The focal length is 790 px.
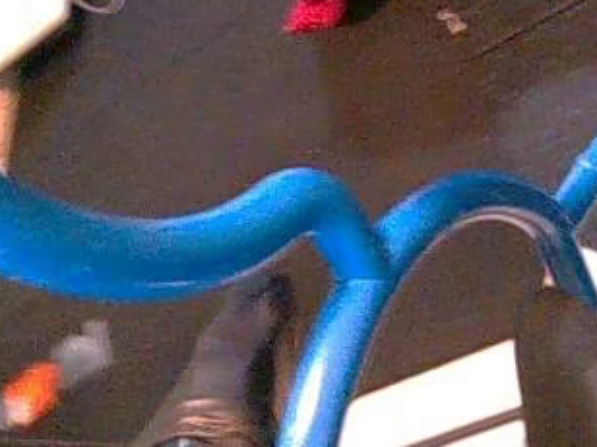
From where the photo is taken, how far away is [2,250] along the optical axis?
74mm

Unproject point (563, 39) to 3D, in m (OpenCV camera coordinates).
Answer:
(0.372, -0.258, 1.079)

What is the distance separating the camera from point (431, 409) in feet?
3.22

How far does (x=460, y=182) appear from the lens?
0.12 meters

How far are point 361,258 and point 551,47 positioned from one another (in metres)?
1.08

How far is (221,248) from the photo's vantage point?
0.07 meters

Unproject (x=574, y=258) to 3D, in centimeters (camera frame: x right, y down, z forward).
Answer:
(5.2, 0.7, 14.4)

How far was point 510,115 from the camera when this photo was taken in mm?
1083

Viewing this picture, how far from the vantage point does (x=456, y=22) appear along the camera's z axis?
3.982 ft

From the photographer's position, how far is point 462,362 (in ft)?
3.21

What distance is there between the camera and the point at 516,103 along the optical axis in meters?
1.08

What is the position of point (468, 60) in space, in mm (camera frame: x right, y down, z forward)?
(257, -245, 1166)

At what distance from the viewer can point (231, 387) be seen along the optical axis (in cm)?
7.7
